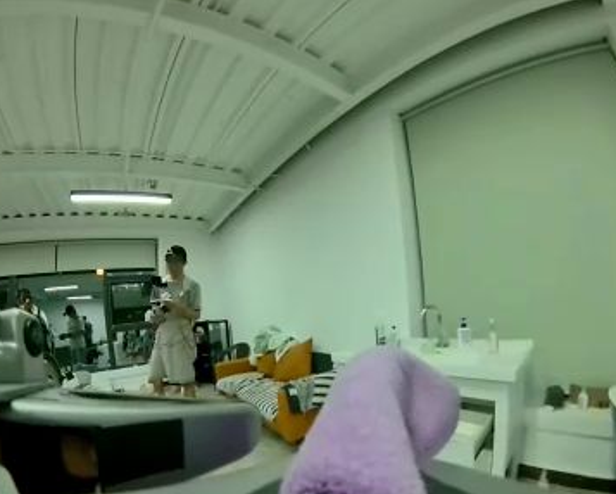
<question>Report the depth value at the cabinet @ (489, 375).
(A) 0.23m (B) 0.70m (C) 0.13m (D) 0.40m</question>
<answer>(B)</answer>
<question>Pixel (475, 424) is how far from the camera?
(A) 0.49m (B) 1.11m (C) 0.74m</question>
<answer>(C)</answer>
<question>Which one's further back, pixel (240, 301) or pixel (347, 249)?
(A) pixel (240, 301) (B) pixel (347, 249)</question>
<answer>(A)</answer>
